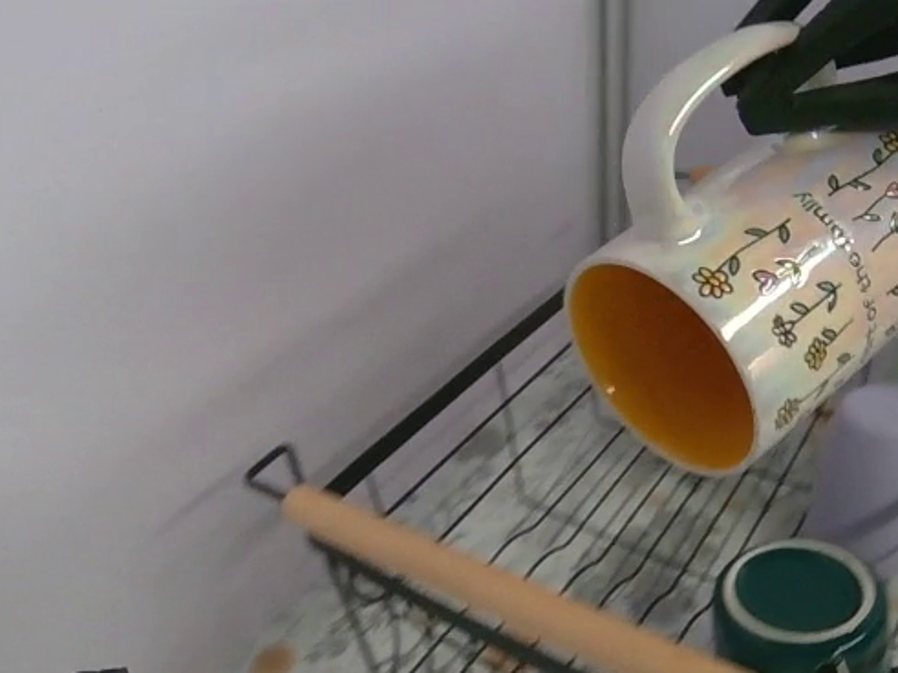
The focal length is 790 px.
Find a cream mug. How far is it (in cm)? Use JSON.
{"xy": [767, 273], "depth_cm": 23.6}
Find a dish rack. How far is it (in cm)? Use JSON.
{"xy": [545, 492], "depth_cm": 63.8}
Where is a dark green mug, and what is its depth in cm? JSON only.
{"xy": [800, 602], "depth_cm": 38.2}
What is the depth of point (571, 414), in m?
0.720
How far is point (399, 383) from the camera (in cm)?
60.0
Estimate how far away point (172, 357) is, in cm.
42.8
